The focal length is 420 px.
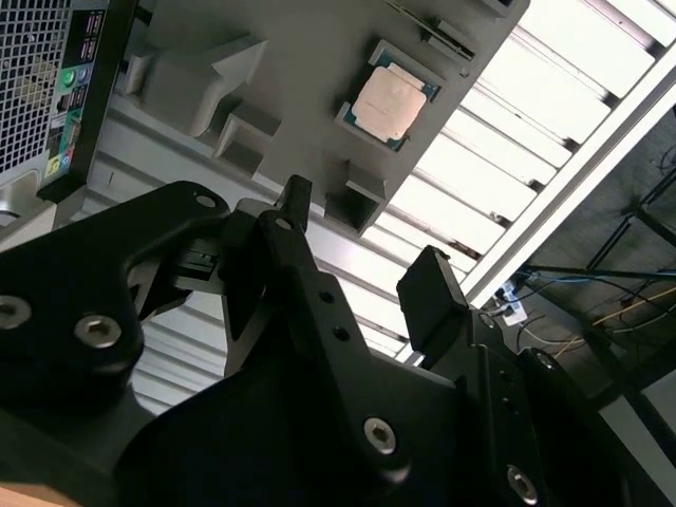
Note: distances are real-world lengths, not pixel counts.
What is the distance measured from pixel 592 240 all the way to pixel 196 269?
4.755 ft

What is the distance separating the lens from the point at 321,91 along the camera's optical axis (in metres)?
0.307

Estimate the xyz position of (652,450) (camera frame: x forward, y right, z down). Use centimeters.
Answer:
(139.5, 106.5, 67.2)

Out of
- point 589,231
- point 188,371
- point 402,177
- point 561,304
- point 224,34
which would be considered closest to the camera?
point 224,34

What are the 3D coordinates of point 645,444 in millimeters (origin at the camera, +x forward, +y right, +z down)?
(1425, 1066, 665)

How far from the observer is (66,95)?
0.908ft

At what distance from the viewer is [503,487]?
0.063 m

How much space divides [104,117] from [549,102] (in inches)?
13.23

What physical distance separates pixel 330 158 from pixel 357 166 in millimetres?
23

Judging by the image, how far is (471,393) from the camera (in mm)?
86

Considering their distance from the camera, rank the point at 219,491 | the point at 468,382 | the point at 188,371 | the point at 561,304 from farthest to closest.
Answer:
the point at 561,304 > the point at 188,371 > the point at 468,382 > the point at 219,491

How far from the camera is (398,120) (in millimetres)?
302

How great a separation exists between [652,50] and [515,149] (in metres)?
0.108

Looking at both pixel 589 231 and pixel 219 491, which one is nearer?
pixel 219 491

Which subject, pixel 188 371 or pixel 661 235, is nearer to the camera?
pixel 188 371

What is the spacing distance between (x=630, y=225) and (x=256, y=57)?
1343 millimetres

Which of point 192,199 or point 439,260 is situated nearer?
point 192,199

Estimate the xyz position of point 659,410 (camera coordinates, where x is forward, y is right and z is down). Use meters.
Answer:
(1.192, 0.932, 0.459)

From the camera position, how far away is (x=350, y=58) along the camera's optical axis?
295 mm

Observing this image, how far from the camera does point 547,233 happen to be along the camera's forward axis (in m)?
0.367

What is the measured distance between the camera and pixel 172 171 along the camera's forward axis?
35.0 centimetres

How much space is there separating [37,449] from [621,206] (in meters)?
1.482

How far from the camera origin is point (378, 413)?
6.6cm
